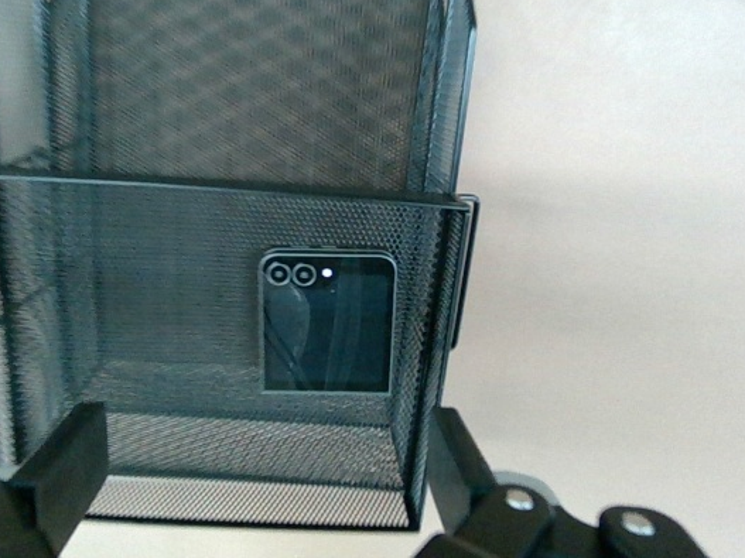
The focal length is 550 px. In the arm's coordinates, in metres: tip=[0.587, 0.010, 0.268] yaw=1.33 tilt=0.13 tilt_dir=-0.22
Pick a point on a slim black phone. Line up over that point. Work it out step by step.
Slim black phone: at (328, 300)
Going straight down, the gripper lands at: (285, 276)
Error right in the picture ≈ 0.023 m
Error up in the picture ≈ -0.013 m
Picture right, in the arm's axes = (cos(yaw), sin(yaw)) = (cos(1.33), sin(1.33)) = (0.238, 0.971)
Picture up, in the arm's axes = (-sin(yaw), cos(yaw)) = (-0.971, 0.238)
Move = error right * picture right + error up * picture up = 0.023 * (0.238, 0.971) + (-0.013) * (-0.971, 0.238) = (0.018, 0.019) m
Target = tip + move = (0.587, 0.010) + (0.018, 0.019) = (0.605, 0.029) m
Length of the move = sqrt(0.018^2 + 0.019^2) = 0.026 m
Lined up before the move (within 0.02 m)? 0.026 >= 0.02, so no
